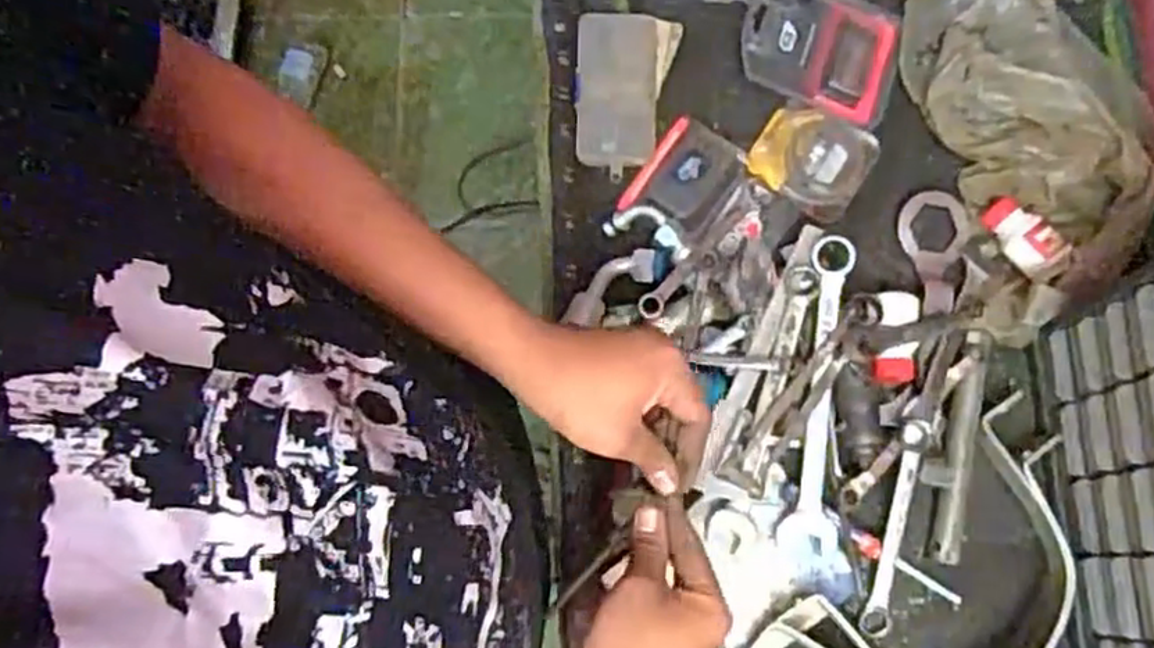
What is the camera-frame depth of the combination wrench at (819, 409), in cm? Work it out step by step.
Edge pixels: (823, 237), (809, 566)
Actual size across the line of sight ≈ 25.8 cm
Size in pixels = √((823 - 809)² + (566 - 237)²) = 329 px
Focal length ≈ 920 px
Distance = focal length · actual size / size in pixels = 920 · 25.8 / 329 = 72.1 cm
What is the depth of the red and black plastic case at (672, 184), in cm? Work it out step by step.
Edge pixels: (691, 118), (618, 225)
Actual size across the line of sight ≈ 10.9 cm
Size in pixels = √((691 - 618)² + (225 - 118)²) = 130 px
Distance = focal length · actual size / size in pixels = 920 · 10.9 / 130 = 77.1 cm
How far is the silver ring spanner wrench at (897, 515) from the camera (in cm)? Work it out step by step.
Edge pixels: (921, 421), (871, 636)
Actual size across the line of sight ≈ 16.8 cm
Size in pixels = √((921 - 871)² + (636 - 421)²) = 221 px
Distance = focal length · actual size / size in pixels = 920 · 16.8 / 221 = 69.9 cm
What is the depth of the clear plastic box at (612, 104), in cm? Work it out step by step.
Edge pixels: (616, 12), (616, 176)
Actual size across the line of sight ≈ 14.0 cm
Size in pixels = 176 - 12 = 164 px
Distance = focal length · actual size / size in pixels = 920 · 14.0 / 164 = 78.5 cm
